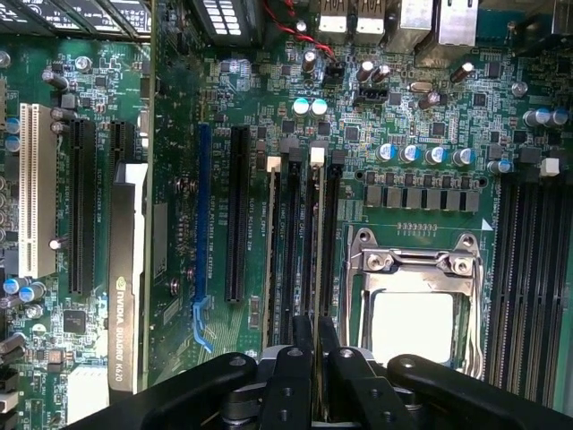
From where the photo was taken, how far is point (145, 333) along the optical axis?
118 mm

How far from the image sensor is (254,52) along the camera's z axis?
18.3cm

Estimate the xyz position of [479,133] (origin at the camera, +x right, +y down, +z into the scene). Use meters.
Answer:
(0.103, -0.046, 0.186)

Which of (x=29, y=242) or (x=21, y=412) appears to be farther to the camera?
(x=21, y=412)

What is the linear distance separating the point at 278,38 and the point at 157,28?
0.085m

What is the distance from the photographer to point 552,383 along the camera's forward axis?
7.63 inches

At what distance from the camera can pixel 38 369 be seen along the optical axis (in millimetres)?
191

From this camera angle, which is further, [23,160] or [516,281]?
[516,281]

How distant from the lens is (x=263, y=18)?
16.6cm

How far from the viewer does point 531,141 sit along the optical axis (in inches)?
7.36

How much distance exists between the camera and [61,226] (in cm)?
18.7

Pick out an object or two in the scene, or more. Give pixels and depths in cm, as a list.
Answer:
- motherboard (225,107): 18.5 cm
- CPU socket (412,305): 18.4 cm
- black graphics card (128,287): 11.9 cm

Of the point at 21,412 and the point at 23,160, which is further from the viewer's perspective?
the point at 21,412

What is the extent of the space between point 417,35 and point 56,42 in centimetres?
18.2

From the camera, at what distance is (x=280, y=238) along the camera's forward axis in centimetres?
18.6

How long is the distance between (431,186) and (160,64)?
143 mm

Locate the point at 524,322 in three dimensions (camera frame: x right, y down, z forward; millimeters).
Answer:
(131, 57, 192)

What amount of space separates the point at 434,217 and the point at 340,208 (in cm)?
5.1
